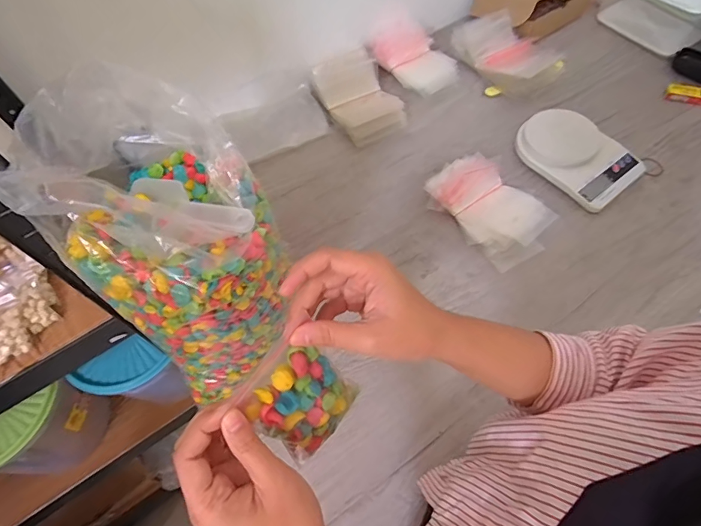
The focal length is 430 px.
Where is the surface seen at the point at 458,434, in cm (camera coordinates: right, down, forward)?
(12.7, 20.2, 50.9)

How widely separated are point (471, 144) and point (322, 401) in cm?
56.7

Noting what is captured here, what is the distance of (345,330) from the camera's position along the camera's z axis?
273mm

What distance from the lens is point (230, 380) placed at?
498 mm

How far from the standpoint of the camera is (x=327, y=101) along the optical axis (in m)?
0.79

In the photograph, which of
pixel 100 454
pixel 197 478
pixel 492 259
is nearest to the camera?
pixel 197 478

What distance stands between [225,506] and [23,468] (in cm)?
71.4

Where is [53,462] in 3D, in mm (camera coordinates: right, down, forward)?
(-526, 352, 764)

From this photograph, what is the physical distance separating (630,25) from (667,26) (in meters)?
0.07

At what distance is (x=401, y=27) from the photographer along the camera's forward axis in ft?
2.72

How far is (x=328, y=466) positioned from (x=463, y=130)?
56.7cm

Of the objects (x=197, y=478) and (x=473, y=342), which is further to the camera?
(x=473, y=342)

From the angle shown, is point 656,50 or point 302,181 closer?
point 302,181

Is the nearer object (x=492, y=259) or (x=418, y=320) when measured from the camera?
(x=418, y=320)

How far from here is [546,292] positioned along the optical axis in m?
0.60

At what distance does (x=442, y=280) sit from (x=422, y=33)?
523mm

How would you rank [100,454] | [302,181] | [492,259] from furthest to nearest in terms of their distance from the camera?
1. [100,454]
2. [302,181]
3. [492,259]

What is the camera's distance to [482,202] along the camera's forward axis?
0.64 metres

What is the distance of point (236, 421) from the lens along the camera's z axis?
0.841ft

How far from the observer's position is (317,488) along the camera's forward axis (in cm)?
48.8

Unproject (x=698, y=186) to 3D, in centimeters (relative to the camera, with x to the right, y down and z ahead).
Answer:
(53.4, -11.7, 66.3)

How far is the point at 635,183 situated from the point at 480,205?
0.26m

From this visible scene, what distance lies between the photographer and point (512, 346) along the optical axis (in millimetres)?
317
